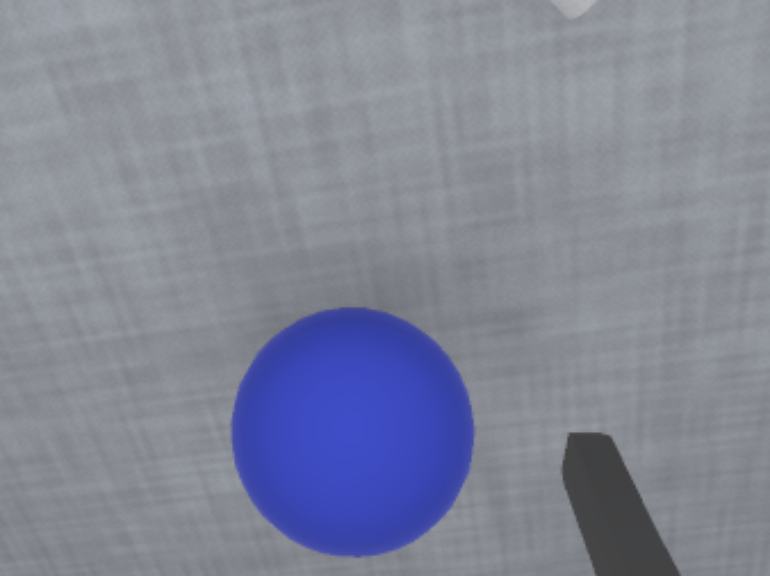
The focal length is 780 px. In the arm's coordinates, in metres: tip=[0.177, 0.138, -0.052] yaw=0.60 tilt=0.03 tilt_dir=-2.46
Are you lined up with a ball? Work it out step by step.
Ball: pixel (351, 431)
Where the gripper would land: (282, 383)
Offset right in the picture ≈ 0.011 m
Offset up in the picture ≈ -0.002 m
Picture right, in the arm's axes = (cos(yaw), sin(yaw)) = (cos(0.60), sin(0.60)) = (0.825, 0.565)
Picture up, in the arm's axes = (-sin(yaw), cos(yaw)) = (-0.565, 0.825)
Move = offset right × picture right + offset up × picture up = 0.011 × (0.825, 0.565) + (-0.002) × (-0.565, 0.825) = (0.010, 0.005) m
New position = tip + move = (0.177, 0.138) + (0.010, 0.005) = (0.187, 0.143) m
Length of the move = √(0.010² + 0.005²) = 0.011 m
Lined up (within 0.02 m)? 0.011 < 0.02, so yes
